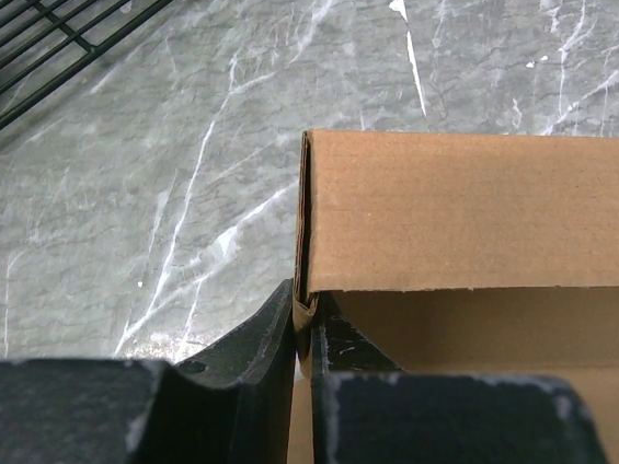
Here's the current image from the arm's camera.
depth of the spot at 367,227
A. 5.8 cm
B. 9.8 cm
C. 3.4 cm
B
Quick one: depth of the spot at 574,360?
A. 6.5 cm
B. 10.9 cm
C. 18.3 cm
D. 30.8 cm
C
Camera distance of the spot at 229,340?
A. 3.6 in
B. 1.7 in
A
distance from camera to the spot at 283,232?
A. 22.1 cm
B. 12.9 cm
A
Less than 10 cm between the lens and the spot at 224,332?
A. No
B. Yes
A
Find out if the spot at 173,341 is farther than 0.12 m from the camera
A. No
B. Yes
B
